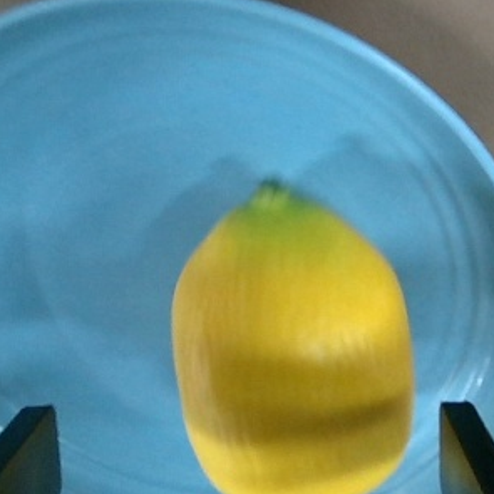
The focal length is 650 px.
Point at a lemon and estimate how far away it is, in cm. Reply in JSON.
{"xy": [290, 350], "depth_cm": 13.5}
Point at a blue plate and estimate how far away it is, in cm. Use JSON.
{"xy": [41, 210], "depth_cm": 20.0}
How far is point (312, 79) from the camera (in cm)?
16.7
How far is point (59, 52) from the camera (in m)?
0.172
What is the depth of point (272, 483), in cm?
14.3
